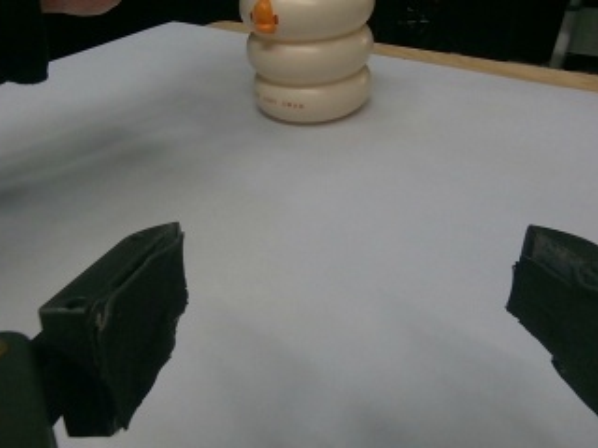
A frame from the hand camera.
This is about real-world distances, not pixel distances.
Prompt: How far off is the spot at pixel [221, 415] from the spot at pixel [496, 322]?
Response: About 12.3 cm

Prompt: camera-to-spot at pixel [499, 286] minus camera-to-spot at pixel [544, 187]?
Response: About -5.4 cm

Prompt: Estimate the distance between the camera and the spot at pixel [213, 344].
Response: About 18.2 cm

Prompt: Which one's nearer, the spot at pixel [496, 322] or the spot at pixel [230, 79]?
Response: The spot at pixel [496, 322]

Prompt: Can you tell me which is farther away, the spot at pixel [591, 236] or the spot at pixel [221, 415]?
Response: The spot at pixel [591, 236]

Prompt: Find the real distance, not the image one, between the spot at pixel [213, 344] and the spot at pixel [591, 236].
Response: About 20.0 cm

